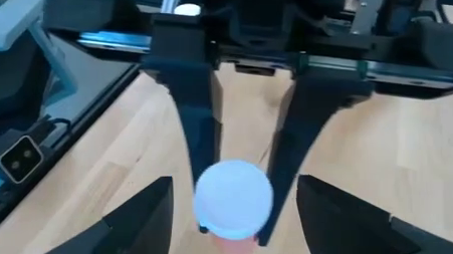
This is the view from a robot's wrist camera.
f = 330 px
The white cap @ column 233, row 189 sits 11 cm from the camera.
